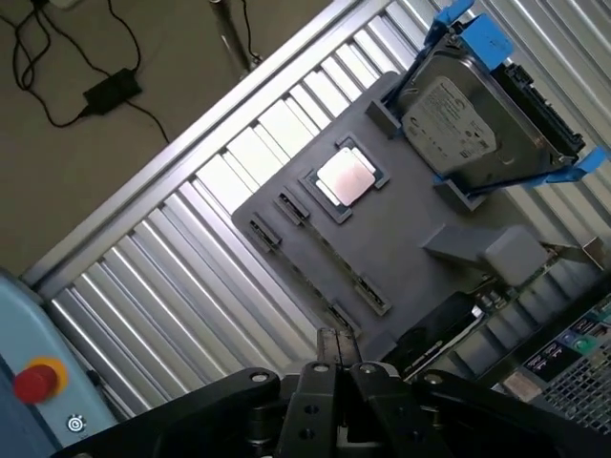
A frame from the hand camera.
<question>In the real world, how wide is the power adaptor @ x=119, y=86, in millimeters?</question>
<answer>Around 93mm</answer>
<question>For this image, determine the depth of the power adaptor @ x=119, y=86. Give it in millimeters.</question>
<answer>Around 1171mm</answer>
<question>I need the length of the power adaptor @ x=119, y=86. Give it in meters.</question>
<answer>Around 0.180m</answer>
